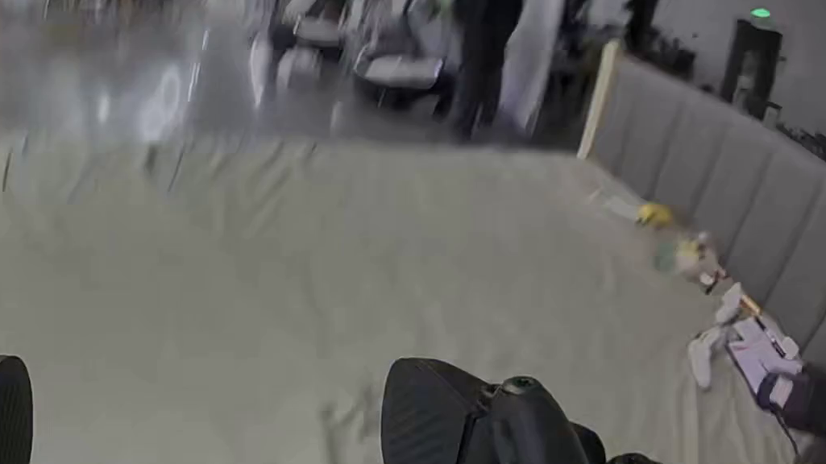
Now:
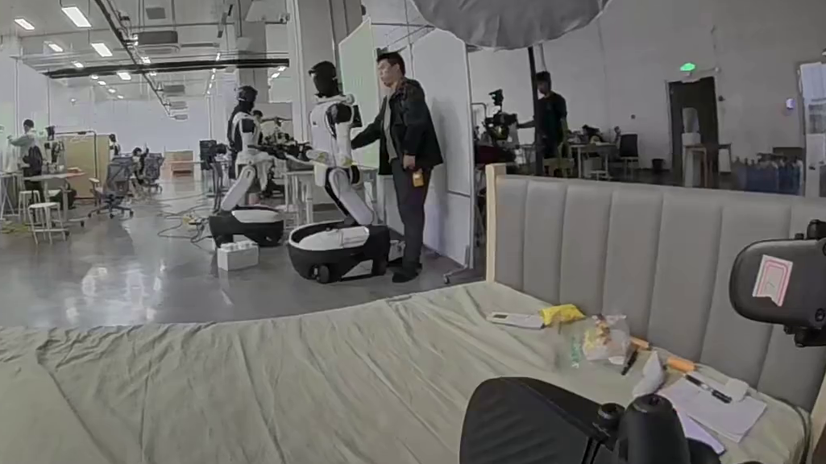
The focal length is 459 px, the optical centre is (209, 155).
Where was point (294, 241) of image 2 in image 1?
[363, 64]
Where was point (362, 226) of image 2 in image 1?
[431, 62]
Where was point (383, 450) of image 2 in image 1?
[529, 319]
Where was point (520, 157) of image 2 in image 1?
[592, 36]
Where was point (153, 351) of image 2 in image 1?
[271, 175]
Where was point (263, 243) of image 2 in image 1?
[324, 60]
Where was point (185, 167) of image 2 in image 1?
out of view
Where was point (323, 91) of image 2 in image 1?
out of view
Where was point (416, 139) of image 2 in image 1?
out of view
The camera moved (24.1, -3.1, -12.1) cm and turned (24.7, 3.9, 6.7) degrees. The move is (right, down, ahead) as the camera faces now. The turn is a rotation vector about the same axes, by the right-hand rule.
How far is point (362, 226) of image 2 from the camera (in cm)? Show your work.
In image 1: (431, 62)
Lens distortion: too large to triangulate
Estimated depth ≈ 314.5 cm
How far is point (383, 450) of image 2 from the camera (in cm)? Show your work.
In image 1: (529, 319)
Lens distortion: too large to triangulate
Estimated depth ≈ 59.0 cm
